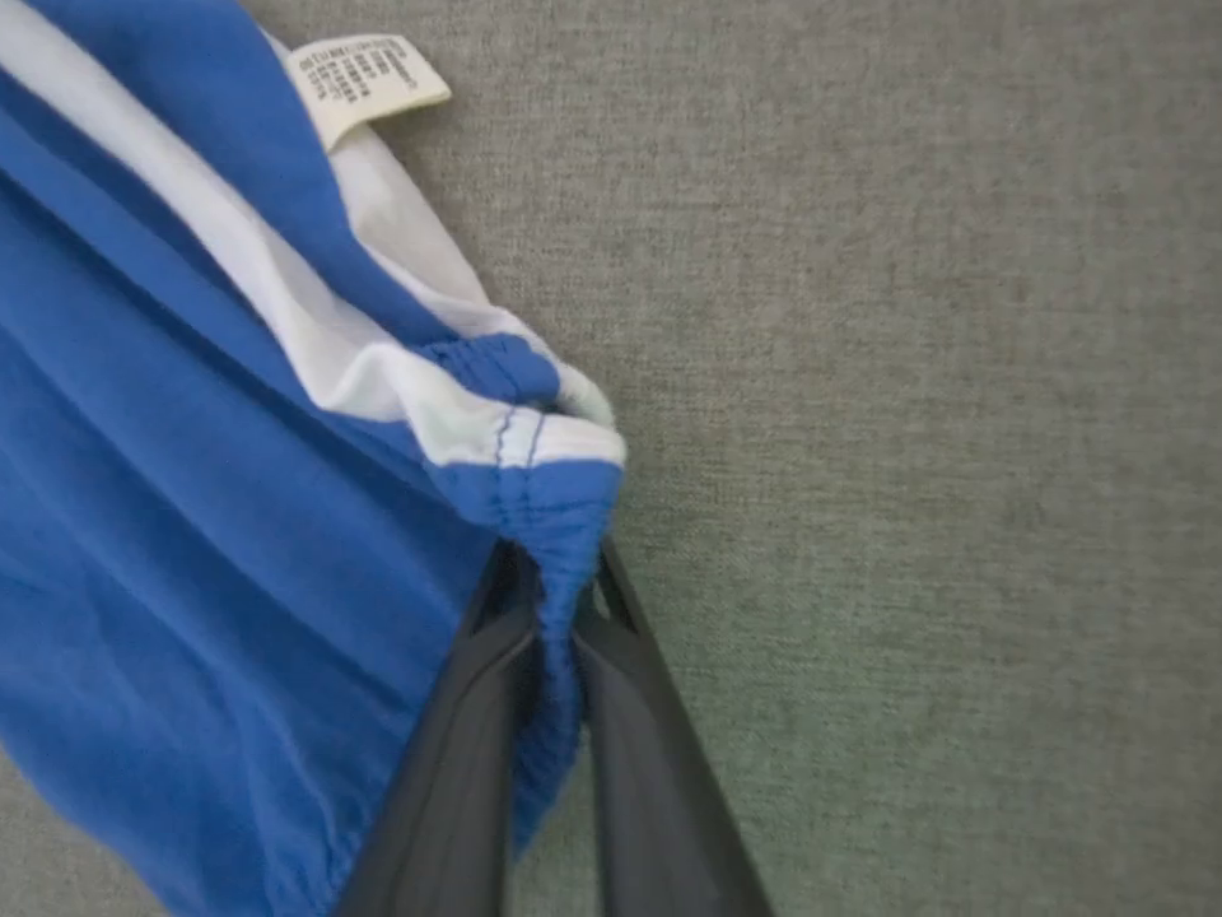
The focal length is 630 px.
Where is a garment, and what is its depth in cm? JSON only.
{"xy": [164, 428], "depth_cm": 12.1}
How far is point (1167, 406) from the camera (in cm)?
10.3
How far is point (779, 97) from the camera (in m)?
0.117
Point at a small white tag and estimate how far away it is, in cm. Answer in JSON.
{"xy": [362, 74], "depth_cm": 12.0}
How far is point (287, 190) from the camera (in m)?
0.119
